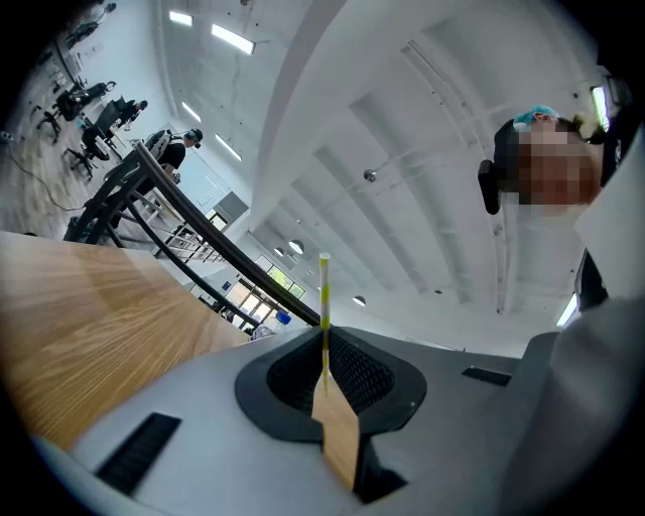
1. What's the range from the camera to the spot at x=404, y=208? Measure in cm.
Somewhere near 291.2 cm.
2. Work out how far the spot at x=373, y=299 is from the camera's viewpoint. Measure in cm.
Close to 613.2 cm.
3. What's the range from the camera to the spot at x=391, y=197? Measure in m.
2.920 m or so.
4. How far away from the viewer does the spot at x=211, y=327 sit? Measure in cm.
The depth is 40.6 cm.
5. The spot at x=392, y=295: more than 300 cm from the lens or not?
Yes
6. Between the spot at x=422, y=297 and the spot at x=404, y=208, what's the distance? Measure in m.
Around 3.468 m.
